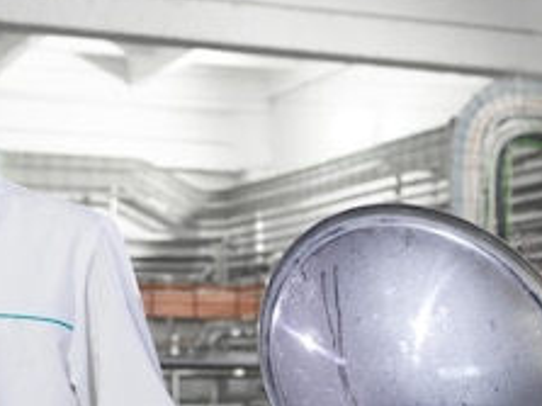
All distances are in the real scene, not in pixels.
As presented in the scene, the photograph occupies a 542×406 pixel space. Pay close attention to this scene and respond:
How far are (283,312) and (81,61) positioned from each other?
693 centimetres

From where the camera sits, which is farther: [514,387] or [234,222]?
[234,222]

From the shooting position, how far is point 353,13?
16.6 ft

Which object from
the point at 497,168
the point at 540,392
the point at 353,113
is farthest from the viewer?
the point at 353,113

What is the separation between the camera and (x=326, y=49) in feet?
16.4

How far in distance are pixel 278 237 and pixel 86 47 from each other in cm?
146

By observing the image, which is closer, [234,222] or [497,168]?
[497,168]

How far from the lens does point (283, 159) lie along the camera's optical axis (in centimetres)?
818

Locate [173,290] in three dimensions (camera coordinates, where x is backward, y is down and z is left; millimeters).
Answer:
(-6615, 430, 478)

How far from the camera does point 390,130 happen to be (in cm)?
703

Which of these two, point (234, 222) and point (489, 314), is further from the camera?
point (234, 222)

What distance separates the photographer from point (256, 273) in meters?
7.45

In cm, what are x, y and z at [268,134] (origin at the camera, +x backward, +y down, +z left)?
(-840, -42, 2)

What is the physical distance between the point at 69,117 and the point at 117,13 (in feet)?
11.0

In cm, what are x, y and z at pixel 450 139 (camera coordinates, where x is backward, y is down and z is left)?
(-521, -24, -68)

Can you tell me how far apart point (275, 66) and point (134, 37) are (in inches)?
130

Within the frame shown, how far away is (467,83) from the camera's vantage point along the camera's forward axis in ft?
22.5

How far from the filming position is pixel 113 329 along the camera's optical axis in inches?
45.0

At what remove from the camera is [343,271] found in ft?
3.01

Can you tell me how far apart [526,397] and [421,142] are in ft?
16.9

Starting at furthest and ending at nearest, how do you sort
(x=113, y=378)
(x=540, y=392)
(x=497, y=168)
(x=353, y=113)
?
(x=353, y=113), (x=497, y=168), (x=113, y=378), (x=540, y=392)

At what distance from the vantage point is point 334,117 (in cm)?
752

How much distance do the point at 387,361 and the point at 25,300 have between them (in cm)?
35
